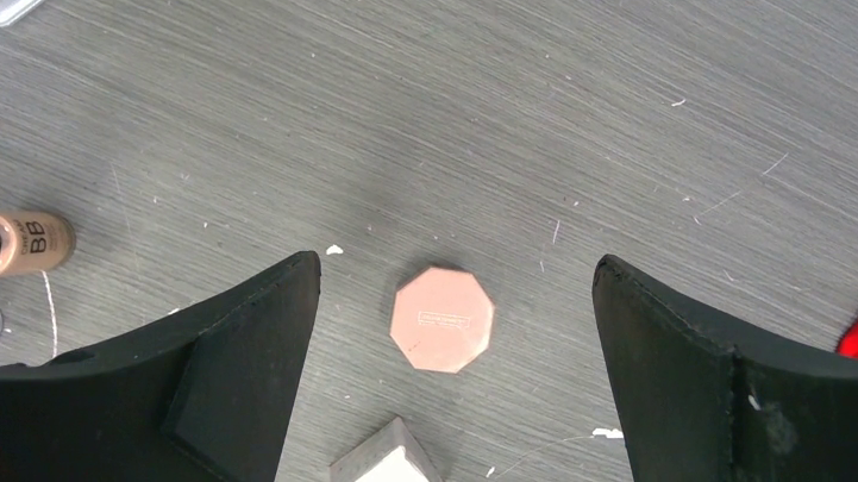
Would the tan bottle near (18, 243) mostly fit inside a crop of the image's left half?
Yes
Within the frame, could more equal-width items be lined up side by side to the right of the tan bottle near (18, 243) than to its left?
Yes
